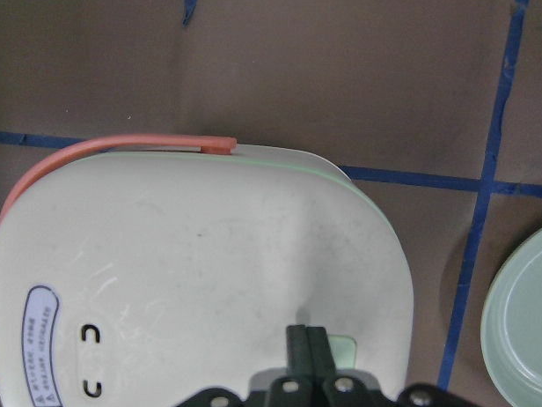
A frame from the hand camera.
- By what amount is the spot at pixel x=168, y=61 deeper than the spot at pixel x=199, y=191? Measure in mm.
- 168 mm
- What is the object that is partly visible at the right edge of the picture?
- A pale green, round dish or lid
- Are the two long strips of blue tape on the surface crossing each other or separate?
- Crossing each other
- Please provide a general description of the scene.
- A large white object with rounded corners, a reddish-orange handle-like strip and a purple-edged label lies on a brown surface marked with blue tape. A pale green round item is partly visible at the right edge. Part of a black gripper appears at the bottom of the picture.
